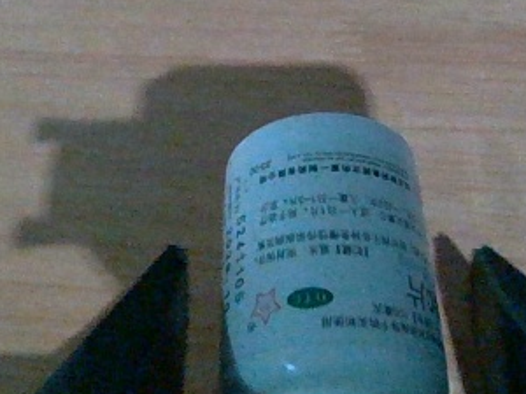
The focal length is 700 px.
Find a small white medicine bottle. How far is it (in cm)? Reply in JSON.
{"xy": [334, 361], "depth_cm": 8.0}
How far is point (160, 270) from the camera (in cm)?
9.3
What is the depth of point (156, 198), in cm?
12.8
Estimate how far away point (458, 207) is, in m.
0.124
